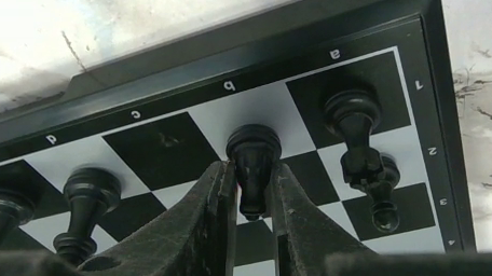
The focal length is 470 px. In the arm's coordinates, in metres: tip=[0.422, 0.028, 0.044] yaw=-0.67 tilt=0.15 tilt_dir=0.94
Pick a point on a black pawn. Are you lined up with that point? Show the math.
Black pawn: at (251, 150)
Going straight down, the gripper lands at: (252, 170)
Gap right in the image: about 0.000 m
Gap up in the image: about 0.006 m
Image right, in the arm's axes = (cos(yaw), sin(yaw)) = (cos(-0.67), sin(-0.67)) = (0.784, -0.621)
Image up, in the arm's axes = (-sin(yaw), cos(yaw)) = (0.621, 0.784)
Move = gap right * image right + gap up * image up = 0.000 * (0.784, -0.621) + 0.006 * (0.621, 0.784) = (0.004, 0.005) m
Goal = tip + move = (0.422, 0.028) + (0.004, 0.005) = (0.426, 0.033) m
Distance to move = sqrt(0.004^2 + 0.005^2) = 0.006 m
Lined up (within 0.02 m)? 0.006 < 0.02, so yes
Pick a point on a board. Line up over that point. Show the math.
Board: at (153, 139)
Going straight down, the gripper lands at: (252, 170)
Gap right in the image: about -0.032 m
Gap up in the image: about 0.005 m
Image right, in the arm's axes = (cos(yaw), sin(yaw)) = (cos(-0.67), sin(-0.67)) = (0.784, -0.621)
Image up, in the arm's axes = (-sin(yaw), cos(yaw)) = (0.621, 0.784)
Move = gap right * image right + gap up * image up = -0.032 * (0.784, -0.621) + 0.005 * (0.621, 0.784) = (-0.022, 0.024) m
Goal = tip + move = (0.422, 0.028) + (-0.022, 0.024) = (0.400, 0.052) m
Distance to move = sqrt((-0.022)^2 + 0.024^2) = 0.033 m
Lined up before the move (within 0.02 m)? 0.033 >= 0.02, so no
